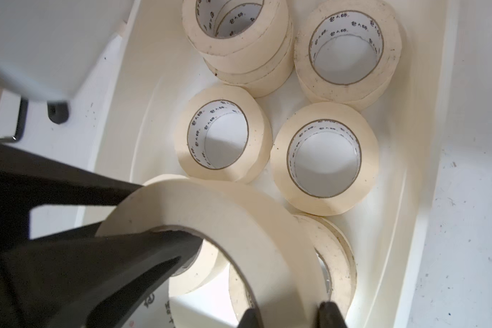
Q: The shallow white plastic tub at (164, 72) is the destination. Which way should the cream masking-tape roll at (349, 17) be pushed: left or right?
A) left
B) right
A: A)
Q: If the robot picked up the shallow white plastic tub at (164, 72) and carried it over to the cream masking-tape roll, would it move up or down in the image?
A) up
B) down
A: A)
